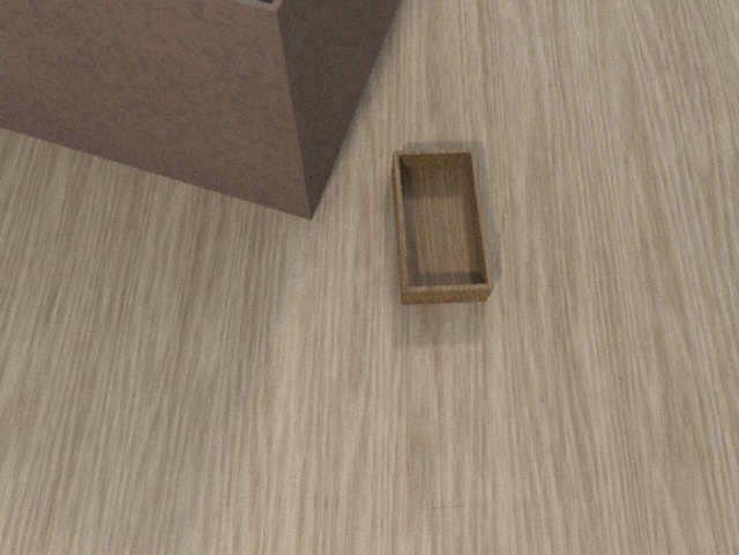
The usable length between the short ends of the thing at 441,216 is 0.07 m.
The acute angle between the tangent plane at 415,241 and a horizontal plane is 0°.
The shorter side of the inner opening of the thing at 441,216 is 0.04 m.
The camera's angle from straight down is 21°.
